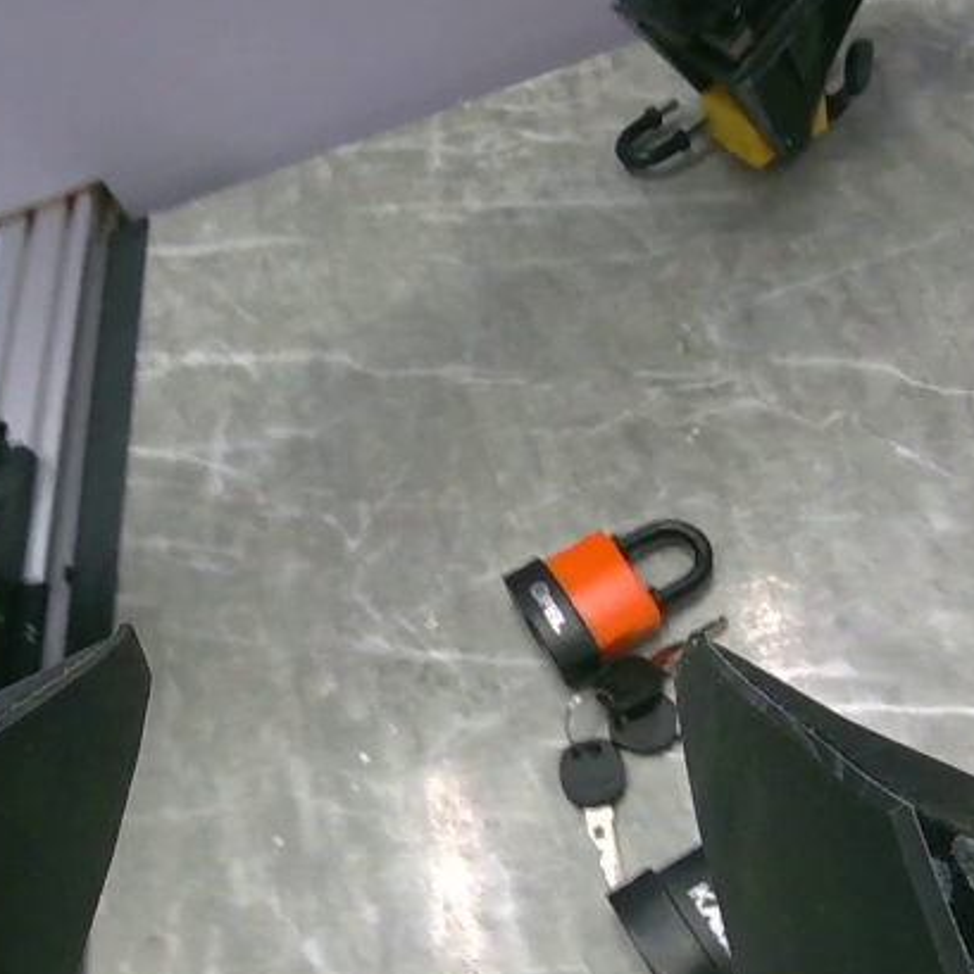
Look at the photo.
In the direction the gripper is pointing, how far off is the orange padlock at column 584, row 601, in millimeters? Answer in JSON.
Answer: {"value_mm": 117}
How distant is the key at column 591, row 768 from the gripper fingertips, in millimeters? Answer in JSON.
Answer: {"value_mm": 191}
how far is the orange padlock at column 584, row 601 off the gripper centerline, left or right, in millimeters? Answer in JSON. Use signs: + is right.
Answer: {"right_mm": 55}
